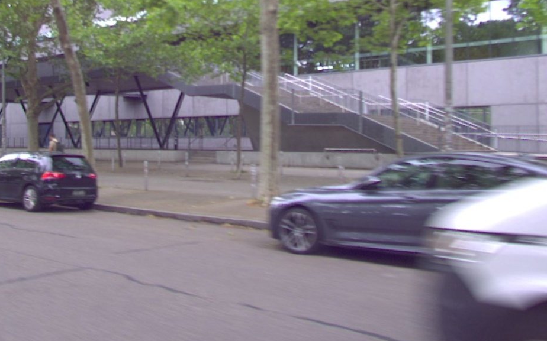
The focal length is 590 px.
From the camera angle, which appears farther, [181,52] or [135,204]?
[181,52]

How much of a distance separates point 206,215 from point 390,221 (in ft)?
18.7

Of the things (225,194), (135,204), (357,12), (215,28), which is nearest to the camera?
(135,204)

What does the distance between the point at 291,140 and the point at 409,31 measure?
33.4 ft

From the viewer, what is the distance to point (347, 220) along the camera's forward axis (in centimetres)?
809

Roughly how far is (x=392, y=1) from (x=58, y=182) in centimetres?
1222

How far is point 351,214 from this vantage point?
26.5 ft

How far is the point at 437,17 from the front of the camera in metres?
22.4

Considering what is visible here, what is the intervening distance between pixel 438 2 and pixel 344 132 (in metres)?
7.96

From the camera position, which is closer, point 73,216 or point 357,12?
point 73,216

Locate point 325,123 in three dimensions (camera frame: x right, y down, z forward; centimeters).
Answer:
(238, -218, 2798)

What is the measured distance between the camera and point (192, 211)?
13114mm

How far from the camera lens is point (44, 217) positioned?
1230 cm

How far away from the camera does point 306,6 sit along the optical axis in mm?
18943

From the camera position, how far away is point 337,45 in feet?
68.1

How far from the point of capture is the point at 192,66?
91.9 feet

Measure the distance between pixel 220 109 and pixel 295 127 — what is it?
17598 mm

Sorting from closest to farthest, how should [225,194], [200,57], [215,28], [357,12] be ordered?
1. [225,194]
2. [215,28]
3. [357,12]
4. [200,57]

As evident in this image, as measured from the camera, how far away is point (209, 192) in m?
17.4

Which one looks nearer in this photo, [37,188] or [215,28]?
[37,188]

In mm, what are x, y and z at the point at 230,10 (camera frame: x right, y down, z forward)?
(-1469, -5387, 20088)

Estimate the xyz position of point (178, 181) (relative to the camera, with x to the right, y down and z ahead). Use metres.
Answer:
(-3.45, 0.39, 21.25)

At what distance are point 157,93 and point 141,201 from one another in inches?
1497
